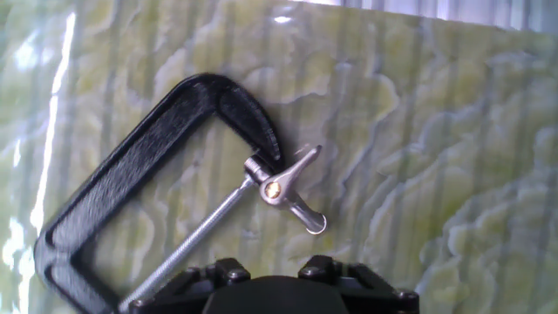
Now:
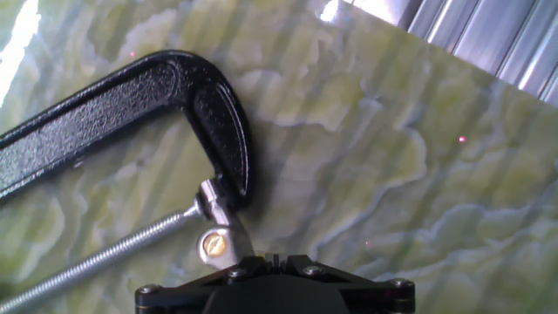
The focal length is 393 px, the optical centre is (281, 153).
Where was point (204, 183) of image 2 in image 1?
[247, 161]
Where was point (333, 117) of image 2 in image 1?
[320, 84]
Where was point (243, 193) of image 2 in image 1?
[278, 157]
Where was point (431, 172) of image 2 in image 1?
[403, 100]
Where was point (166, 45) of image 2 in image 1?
[185, 75]
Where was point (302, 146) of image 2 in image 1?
[306, 113]
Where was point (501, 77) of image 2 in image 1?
[425, 14]
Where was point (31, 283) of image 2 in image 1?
[143, 281]
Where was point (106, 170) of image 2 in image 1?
[172, 178]
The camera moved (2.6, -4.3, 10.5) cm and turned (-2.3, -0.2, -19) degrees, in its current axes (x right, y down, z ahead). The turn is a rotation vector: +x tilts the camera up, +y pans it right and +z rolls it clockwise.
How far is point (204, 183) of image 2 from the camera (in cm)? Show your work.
Same point in image 1: (247, 161)
Lens distortion: small
Corrected for the turn = (247, 161) rotated by (2.3, 0.2, 19) degrees = (250, 134)
Disparity in y = 134 − 183 = -49 px
Pixels from centre = 134 − 153 = -19 px
Depth = (focal length × move down − pixels from centre × move ahead) / disparity = (393 × (-4.3) − (-19) × 10.5) / (-49) = (-1689.9 − (-199.5)) / (-49) = -1490.4 / (-49) = 30.4 cm
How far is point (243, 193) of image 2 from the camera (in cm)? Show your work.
Same point in image 1: (278, 157)
Lens distortion: small
Corrected for the turn = (278, 157) rotated by (2.3, 0.2, 19) degrees = (281, 141)
Disparity in y = 141 − 193 = -52 px
Pixels from centre = 141 − 153 = -12 px
Depth = (focal length × move down − pixels from centre × move ahead) / disparity = (393 × (-4.3) − (-12) × 10.5) / (-52) = (-1689.9 − (-126)) / (-52) = -1563.9 / (-52) = 30.1 cm
